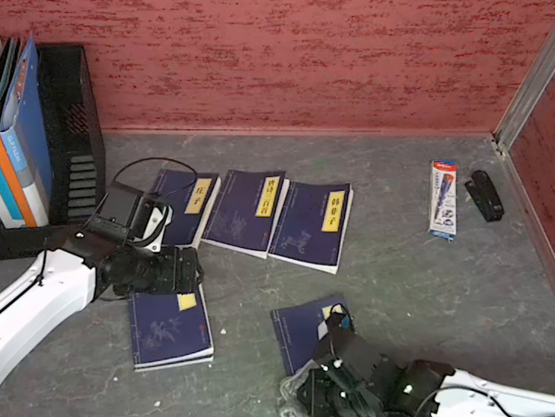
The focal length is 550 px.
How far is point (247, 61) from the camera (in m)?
1.111
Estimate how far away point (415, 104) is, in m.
1.192
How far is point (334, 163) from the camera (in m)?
1.185
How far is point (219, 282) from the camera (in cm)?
99.9
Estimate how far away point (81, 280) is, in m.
0.582
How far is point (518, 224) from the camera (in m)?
1.094
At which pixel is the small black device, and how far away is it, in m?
(480, 187), 1.095 m
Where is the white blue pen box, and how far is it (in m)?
(442, 216), 1.080 m
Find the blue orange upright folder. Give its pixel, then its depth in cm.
(21, 145), 83.6 cm
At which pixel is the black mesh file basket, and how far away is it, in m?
(17, 121), 0.807 m
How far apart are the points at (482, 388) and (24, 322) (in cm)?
46.4
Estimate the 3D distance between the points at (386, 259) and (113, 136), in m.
0.633
